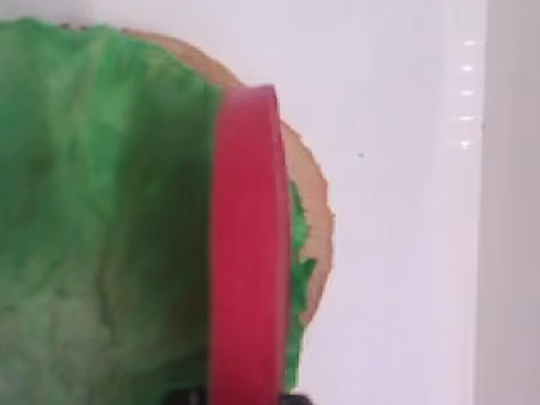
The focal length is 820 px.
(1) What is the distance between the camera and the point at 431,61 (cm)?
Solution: 21.9 cm from the camera.
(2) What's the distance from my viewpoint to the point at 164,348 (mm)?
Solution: Its depth is about 136 mm.
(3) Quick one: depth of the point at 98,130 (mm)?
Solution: Looks like 134 mm.
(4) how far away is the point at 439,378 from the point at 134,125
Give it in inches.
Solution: 5.7 in
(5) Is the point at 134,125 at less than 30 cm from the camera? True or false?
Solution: True
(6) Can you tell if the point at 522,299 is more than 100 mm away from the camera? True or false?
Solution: True
